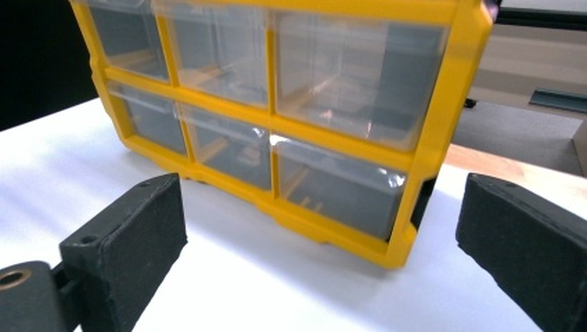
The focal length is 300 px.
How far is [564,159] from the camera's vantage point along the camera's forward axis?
1292mm

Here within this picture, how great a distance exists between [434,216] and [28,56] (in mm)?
1471

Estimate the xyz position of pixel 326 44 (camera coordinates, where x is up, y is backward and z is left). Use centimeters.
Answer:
(8.0, -19.9, -2.2)

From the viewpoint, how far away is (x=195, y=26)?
0.25 meters

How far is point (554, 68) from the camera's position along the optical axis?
104.3cm

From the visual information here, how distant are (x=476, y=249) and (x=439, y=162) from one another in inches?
4.56

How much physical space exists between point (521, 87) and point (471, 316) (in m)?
1.21

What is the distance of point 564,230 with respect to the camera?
6.3cm

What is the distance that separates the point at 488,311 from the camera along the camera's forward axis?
0.24 m

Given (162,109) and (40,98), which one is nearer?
(162,109)

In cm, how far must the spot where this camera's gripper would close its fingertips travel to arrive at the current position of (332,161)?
12.2

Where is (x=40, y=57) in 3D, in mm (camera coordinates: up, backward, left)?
(416, -1145, 966)

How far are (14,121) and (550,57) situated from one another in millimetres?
2011

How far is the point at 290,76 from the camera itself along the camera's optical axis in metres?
0.23

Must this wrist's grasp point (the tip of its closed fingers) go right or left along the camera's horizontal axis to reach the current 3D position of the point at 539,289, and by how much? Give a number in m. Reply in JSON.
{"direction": "right", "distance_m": 0.048}

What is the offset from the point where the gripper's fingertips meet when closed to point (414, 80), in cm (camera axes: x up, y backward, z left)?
(5.8, -6.8, -6.4)

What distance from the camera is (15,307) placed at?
0.159 ft

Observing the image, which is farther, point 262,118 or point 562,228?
point 262,118

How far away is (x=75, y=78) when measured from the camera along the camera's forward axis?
1.25 metres

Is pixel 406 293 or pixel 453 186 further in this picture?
pixel 453 186

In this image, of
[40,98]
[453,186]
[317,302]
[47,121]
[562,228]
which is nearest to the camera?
[562,228]

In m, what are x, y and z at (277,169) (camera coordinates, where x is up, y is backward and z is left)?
(-0.004, -0.287, 0.015)

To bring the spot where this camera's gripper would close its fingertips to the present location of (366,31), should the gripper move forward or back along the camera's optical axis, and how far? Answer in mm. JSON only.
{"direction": "forward", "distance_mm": 62}

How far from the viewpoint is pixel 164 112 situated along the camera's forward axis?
0.34 metres

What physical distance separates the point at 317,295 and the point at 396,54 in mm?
193

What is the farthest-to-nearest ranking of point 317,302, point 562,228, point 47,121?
1. point 47,121
2. point 317,302
3. point 562,228

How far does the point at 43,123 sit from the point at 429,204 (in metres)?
0.60
